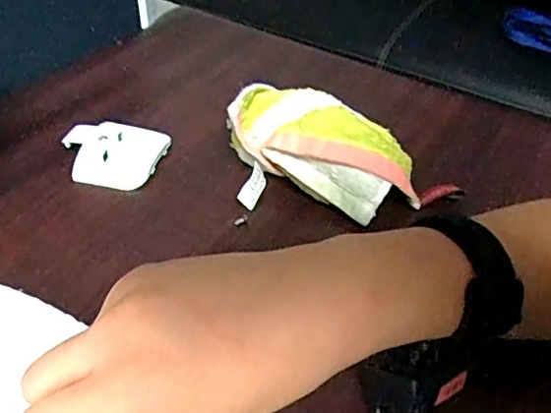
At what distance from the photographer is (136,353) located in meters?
0.19

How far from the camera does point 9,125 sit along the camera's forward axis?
518 mm

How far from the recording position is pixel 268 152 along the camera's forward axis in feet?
1.48

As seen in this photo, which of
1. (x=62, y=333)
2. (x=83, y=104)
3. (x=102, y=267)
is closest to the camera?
(x=62, y=333)

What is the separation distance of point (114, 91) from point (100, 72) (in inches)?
1.59

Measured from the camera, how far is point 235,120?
437mm

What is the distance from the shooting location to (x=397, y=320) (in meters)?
0.23

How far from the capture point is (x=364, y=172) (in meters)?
0.42

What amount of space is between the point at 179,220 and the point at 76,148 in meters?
0.11

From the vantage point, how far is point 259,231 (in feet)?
1.42

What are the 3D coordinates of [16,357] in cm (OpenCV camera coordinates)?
(-11.5, 6.7, 26.1)

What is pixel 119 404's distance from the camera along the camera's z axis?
0.626ft

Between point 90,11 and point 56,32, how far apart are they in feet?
0.16

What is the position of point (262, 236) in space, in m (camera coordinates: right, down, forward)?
(-0.010, 0.022, 0.432)

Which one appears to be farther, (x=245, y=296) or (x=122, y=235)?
(x=122, y=235)

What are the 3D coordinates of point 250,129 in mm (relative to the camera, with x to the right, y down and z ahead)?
(-20, -63, 477)

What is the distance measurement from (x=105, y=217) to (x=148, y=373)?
0.27 meters

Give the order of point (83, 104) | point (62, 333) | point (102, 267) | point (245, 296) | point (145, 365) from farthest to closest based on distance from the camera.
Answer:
point (83, 104), point (102, 267), point (62, 333), point (245, 296), point (145, 365)

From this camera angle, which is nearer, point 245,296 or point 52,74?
point 245,296

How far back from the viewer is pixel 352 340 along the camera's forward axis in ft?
0.73

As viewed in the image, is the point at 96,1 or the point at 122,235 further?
the point at 96,1

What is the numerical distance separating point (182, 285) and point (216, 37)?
50.5 centimetres

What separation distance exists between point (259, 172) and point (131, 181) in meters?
0.10
